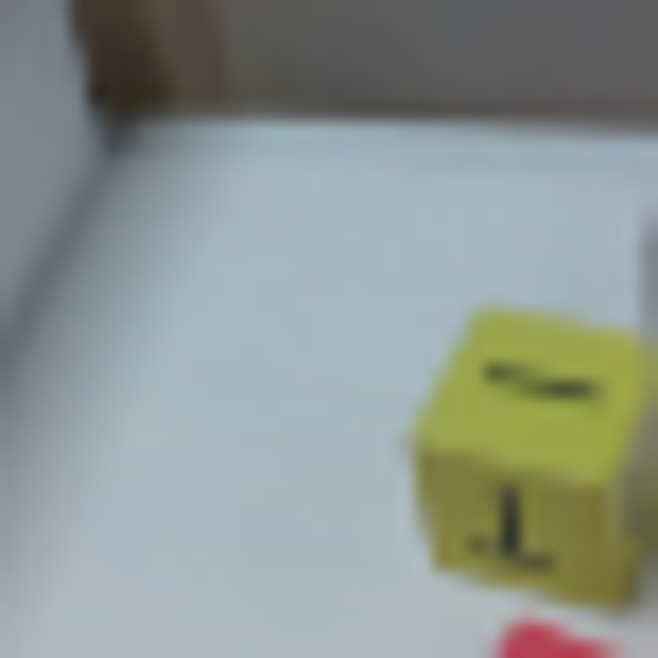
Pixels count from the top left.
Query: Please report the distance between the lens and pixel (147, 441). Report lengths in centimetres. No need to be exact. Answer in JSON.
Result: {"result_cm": 35}
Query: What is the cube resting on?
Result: The cube is resting on a pale, bluish-white surface.
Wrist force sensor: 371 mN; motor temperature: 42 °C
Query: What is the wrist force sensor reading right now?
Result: The wrist force sensor reads 371 mN.
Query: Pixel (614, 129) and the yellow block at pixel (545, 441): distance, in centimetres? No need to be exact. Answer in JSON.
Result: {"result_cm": 26}
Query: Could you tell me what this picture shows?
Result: It's a blurry view of a yellow cube with dark markings on a pale surface, with part of something red at the bottom edge and a grey and brown area at the top.
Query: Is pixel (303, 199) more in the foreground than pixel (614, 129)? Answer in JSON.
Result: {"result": true}
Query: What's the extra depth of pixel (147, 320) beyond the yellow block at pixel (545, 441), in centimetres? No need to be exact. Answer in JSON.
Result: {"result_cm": 9}
